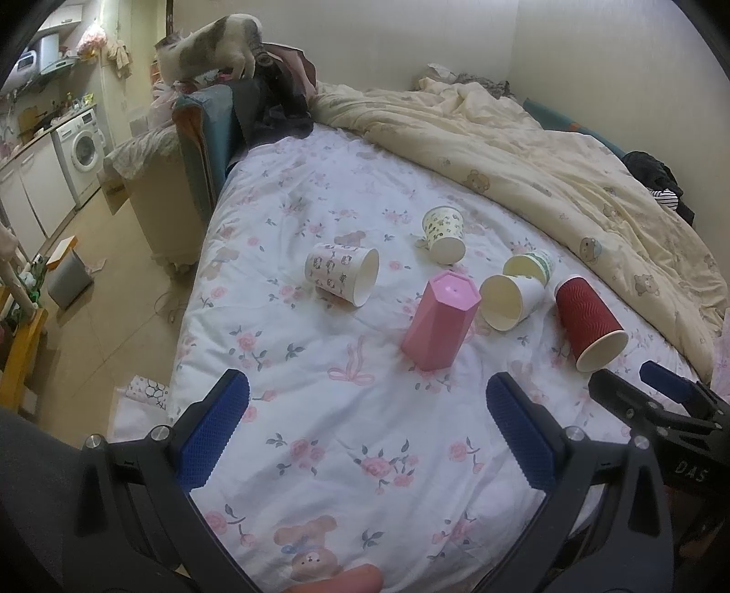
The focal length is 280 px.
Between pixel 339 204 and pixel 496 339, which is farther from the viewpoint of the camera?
pixel 339 204

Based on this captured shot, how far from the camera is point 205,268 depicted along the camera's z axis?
0.35 m

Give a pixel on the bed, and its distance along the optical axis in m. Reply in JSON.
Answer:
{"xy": [346, 456], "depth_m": 0.219}

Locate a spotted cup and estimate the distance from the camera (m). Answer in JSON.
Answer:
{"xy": [444, 234], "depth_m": 0.384}

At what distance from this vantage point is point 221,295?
30.8 cm

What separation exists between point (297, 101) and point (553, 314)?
3.826ft

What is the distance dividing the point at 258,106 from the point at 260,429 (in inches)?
34.07

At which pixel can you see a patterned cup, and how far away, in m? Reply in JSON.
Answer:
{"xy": [342, 272], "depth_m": 0.308}

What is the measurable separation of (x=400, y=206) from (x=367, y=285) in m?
0.24

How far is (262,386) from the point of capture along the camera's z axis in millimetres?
259

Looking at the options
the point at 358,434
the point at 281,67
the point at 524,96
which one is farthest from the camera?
the point at 524,96

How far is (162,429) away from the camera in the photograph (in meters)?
0.06

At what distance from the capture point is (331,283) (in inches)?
12.57

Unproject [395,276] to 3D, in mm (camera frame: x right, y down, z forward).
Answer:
(40, -22, 386)

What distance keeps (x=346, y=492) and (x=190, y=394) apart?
0.17 m

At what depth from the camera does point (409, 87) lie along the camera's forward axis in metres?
1.29

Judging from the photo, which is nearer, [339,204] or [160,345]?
[339,204]

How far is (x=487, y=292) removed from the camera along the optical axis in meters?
0.34

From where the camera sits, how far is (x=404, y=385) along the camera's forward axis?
0.28 metres

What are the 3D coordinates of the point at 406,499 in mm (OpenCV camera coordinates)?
(34, 175, 190)

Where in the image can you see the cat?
[210,41]
